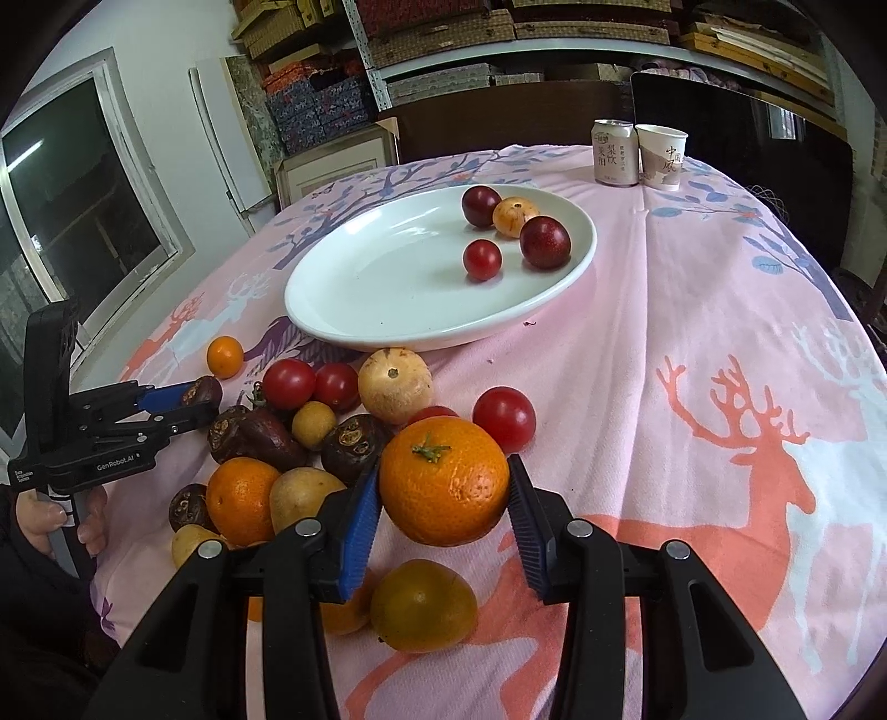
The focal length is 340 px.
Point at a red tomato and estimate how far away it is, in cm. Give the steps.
Pixel: (503, 411)
Opposite edges: (483, 393), (530, 439)
Apparent size = √((530 - 483)² + (439 - 393)²) = 66 px
Physical size ≈ 3.0 cm
Depth = focal length · physical size / apparent size = 340 · 3.0 / 66 = 15.5 cm
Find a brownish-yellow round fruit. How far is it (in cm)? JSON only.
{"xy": [423, 608], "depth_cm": 9.3}
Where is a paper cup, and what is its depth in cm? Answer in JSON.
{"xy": [663, 146], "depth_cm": 28.4}
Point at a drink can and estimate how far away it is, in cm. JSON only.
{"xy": [614, 138], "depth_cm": 31.4}
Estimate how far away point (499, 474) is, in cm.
10.5
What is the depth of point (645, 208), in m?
0.30
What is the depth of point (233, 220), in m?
1.20
